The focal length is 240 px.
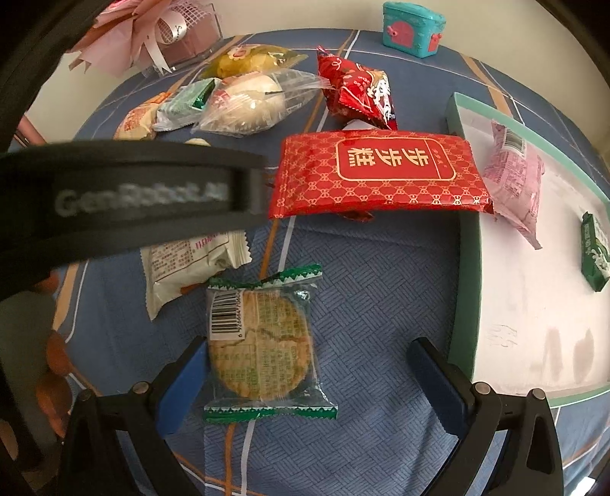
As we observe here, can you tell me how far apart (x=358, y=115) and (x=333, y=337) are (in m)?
0.134

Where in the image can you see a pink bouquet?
(152,34)

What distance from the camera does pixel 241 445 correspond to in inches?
3.81

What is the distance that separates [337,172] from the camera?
0.337 ft

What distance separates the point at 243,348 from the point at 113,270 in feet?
0.452

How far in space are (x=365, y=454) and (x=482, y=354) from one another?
85 mm

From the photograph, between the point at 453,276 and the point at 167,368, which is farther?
the point at 453,276

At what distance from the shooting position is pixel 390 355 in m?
0.109

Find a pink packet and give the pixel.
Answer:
(514, 179)

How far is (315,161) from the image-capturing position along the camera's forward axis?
4.25 inches

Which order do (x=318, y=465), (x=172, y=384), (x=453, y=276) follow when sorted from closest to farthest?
(x=172, y=384)
(x=318, y=465)
(x=453, y=276)

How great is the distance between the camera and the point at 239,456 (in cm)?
9.4

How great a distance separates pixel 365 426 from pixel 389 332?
0.051 metres

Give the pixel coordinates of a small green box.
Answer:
[594,253]

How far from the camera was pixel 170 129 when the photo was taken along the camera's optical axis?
179 millimetres

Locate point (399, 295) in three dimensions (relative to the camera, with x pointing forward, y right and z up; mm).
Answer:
(117, 48, -14)

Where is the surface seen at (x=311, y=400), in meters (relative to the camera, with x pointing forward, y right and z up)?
(0.103, 0.002, -0.065)

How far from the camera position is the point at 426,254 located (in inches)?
4.81

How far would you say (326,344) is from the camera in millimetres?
114

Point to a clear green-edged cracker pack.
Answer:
(261, 345)

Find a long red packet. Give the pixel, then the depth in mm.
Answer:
(377, 177), 98 mm

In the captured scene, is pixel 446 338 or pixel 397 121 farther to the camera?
pixel 397 121

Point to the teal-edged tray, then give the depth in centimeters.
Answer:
(463,267), 11.2 centimeters
